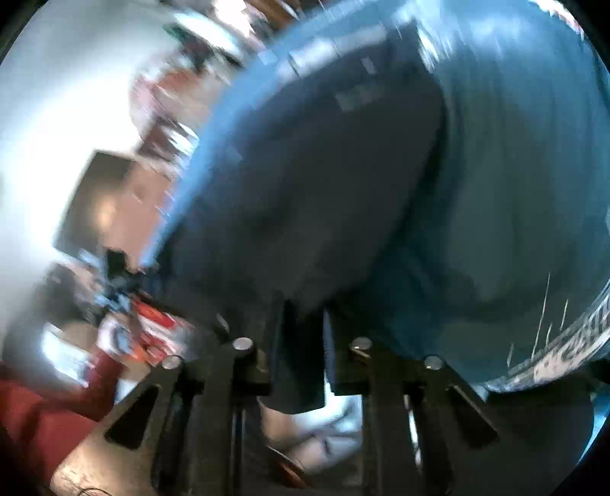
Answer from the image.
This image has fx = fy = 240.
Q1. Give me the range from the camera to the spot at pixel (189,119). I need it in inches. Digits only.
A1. 63.3

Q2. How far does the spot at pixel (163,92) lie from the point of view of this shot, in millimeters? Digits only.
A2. 1388

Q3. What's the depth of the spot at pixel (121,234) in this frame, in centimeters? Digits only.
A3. 116.4

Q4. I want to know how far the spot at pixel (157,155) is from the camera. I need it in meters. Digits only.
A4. 1.642

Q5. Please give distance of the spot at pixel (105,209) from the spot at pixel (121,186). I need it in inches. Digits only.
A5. 8.0

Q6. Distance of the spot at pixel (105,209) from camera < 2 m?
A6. Yes.

